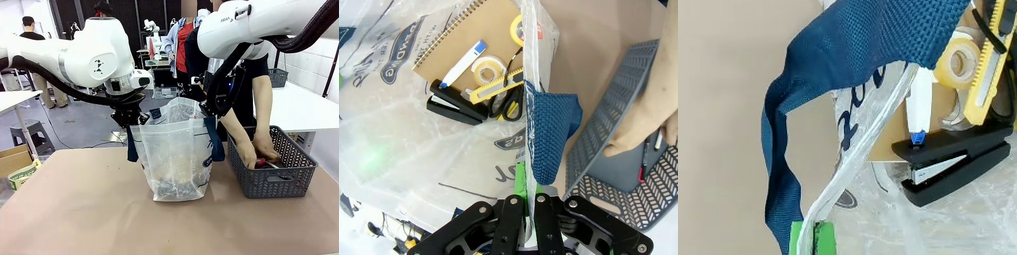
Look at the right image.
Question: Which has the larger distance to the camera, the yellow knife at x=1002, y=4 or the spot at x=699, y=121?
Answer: The spot at x=699, y=121.

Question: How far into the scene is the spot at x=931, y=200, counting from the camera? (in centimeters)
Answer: 32.8 centimeters.

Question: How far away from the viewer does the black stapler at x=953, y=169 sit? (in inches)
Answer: 13.1 inches.

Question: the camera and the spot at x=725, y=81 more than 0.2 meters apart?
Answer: Yes.

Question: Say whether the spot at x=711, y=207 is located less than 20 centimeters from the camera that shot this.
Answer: No.

